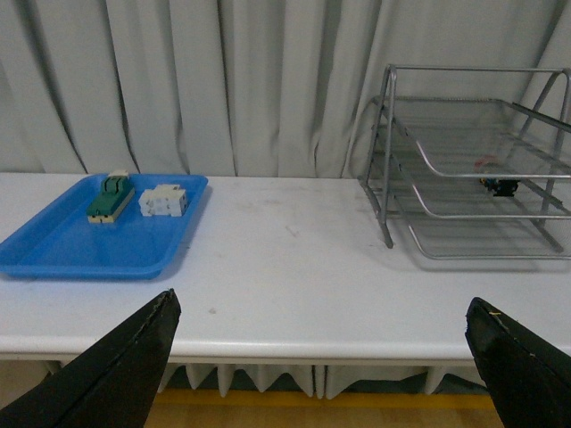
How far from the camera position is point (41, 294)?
0.48 metres

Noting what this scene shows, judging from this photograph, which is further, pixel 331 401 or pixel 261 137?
pixel 331 401

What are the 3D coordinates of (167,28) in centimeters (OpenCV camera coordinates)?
(-21.4, -34.5, 64.0)

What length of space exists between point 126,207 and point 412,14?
0.63 meters

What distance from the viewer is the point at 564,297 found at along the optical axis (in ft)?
1.61

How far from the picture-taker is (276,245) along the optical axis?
23.18 inches

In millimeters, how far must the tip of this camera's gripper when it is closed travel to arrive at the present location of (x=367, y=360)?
352

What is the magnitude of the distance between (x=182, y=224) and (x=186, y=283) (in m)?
0.13

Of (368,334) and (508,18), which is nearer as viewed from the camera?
(368,334)

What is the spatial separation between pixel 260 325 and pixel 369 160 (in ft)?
1.43

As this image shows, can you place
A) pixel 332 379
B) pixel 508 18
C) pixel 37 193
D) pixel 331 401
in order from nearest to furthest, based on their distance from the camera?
pixel 508 18 → pixel 37 193 → pixel 332 379 → pixel 331 401

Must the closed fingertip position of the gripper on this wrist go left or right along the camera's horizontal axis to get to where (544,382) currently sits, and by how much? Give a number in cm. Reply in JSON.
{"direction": "right", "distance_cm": 4.5}

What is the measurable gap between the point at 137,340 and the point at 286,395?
1.24 metres

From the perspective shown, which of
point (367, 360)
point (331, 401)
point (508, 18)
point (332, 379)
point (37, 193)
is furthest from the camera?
point (331, 401)

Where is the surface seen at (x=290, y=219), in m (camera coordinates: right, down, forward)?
(0.010, 0.001, 0.662)

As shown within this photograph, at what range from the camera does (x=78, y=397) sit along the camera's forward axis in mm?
62

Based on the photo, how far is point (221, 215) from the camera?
2.204 feet

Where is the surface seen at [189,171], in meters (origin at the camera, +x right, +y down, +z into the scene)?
(-0.218, -0.108, 0.811)

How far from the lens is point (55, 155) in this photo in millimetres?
786

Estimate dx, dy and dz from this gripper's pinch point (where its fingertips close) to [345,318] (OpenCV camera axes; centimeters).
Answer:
(6.8, 10.5, 34.9)

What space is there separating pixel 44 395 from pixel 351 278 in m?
0.48

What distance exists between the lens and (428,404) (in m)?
1.17

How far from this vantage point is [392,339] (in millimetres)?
421

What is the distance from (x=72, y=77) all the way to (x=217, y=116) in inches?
11.16

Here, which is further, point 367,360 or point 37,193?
point 37,193

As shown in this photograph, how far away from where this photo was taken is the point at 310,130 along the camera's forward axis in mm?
758

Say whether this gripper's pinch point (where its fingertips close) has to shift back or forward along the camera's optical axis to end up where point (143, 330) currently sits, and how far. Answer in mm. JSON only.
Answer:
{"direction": "back", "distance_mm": 22}
